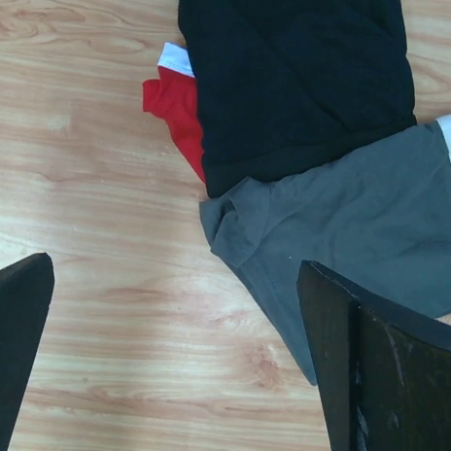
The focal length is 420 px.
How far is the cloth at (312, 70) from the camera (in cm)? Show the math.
Real size ≈ 15.9 cm
Edge pixels: (198, 90), (406, 54)
Size in pixels = sqrt((406 - 198)^2 + (90 - 54)^2) = 211 px
Distance from the camera = focal length * real size / size in pixels = 420 * 15.9 / 211 = 31.6 cm
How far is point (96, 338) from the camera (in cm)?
34.7
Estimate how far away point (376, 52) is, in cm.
30.6
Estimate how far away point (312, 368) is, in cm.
34.7
